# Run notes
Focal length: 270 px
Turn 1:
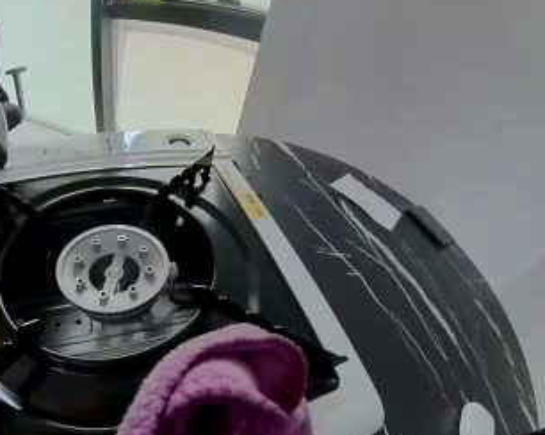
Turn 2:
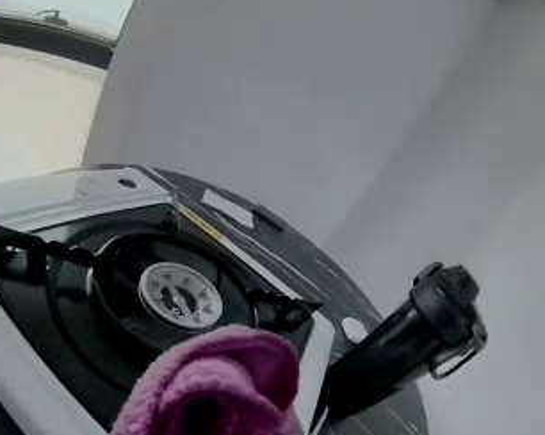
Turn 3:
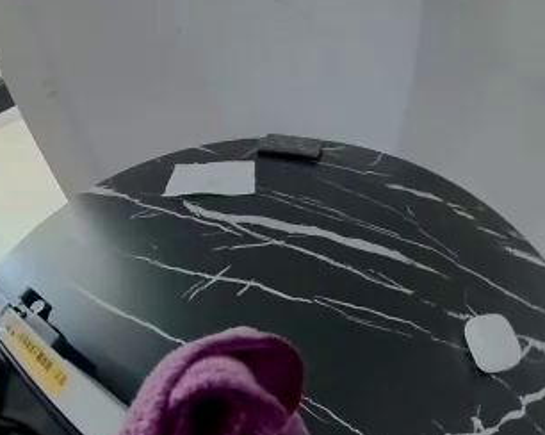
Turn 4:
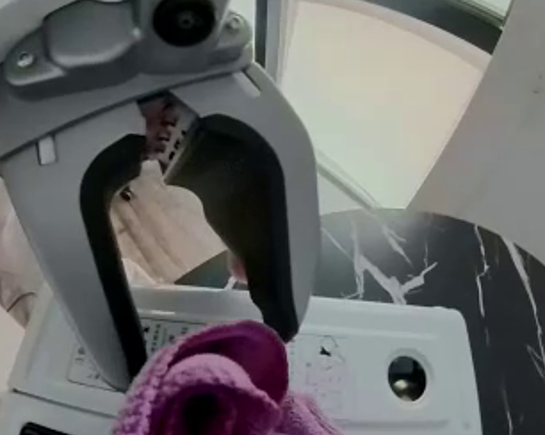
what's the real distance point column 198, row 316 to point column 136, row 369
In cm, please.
They're about 5.0 cm apart.
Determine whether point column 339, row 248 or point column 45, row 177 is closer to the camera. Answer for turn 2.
Closer: point column 45, row 177
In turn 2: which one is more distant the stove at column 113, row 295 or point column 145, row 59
Probably point column 145, row 59.
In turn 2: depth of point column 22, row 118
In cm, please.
The camera is 87.2 cm from point column 22, row 118.
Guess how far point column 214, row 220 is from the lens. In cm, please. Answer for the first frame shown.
Somewhere near 19.5 cm.
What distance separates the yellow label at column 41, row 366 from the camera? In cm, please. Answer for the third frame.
9.6 cm or so.
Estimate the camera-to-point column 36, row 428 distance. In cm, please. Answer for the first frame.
The depth is 5.7 cm.
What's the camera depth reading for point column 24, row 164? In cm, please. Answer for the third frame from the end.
Roughly 95.5 cm.
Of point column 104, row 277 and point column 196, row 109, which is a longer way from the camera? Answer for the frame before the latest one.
point column 196, row 109
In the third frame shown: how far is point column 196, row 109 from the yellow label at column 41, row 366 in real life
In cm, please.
Somewhere around 67.1 cm.
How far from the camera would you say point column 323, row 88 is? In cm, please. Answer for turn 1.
It's about 75.9 cm away.
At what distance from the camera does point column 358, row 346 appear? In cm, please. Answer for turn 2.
That's 29.8 cm.
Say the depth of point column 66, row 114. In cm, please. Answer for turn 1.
Maybe 153.7 cm.
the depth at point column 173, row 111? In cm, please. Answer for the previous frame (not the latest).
About 64.6 cm from the camera.
